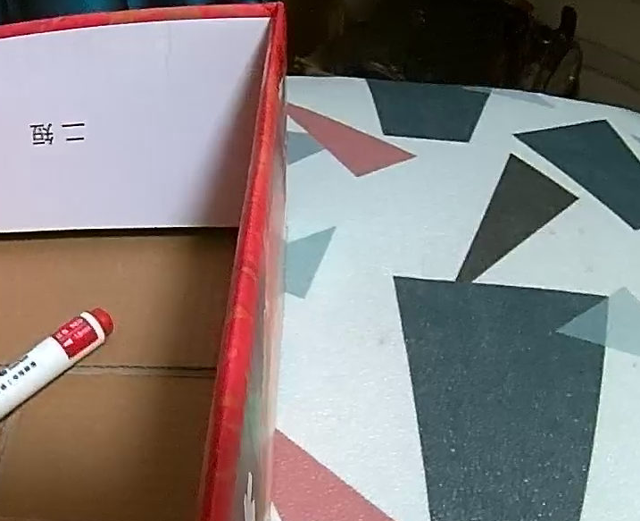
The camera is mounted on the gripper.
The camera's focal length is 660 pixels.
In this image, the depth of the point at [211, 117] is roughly 0.307 metres.
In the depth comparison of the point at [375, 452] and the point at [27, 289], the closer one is the point at [375, 452].
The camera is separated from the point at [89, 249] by 0.335 metres.
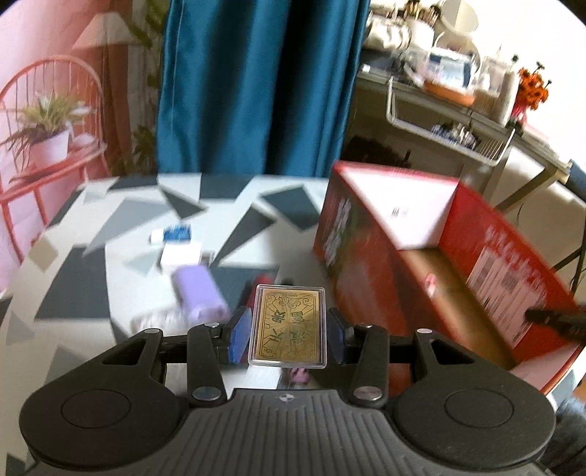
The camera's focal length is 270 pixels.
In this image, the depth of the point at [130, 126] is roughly 0.803 metres.
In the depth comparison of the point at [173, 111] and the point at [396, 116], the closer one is the point at [173, 111].
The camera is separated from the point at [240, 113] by 0.454 metres.
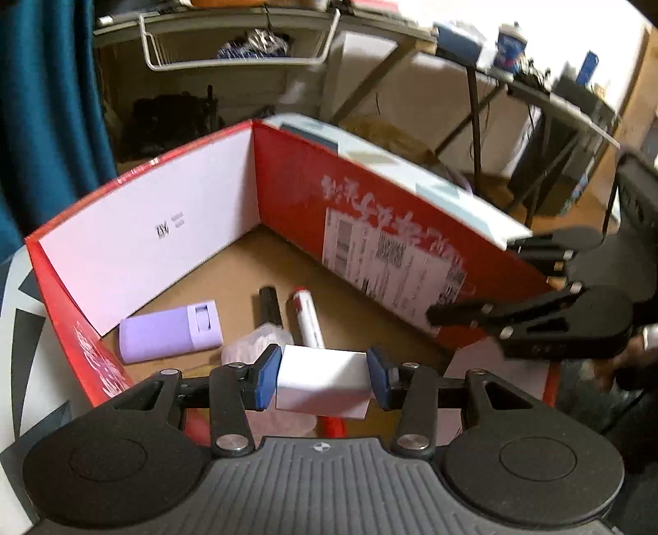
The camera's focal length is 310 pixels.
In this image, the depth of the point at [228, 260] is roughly 0.297 metres.
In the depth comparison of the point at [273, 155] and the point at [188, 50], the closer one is the point at [273, 155].
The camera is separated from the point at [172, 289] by 0.264 metres.
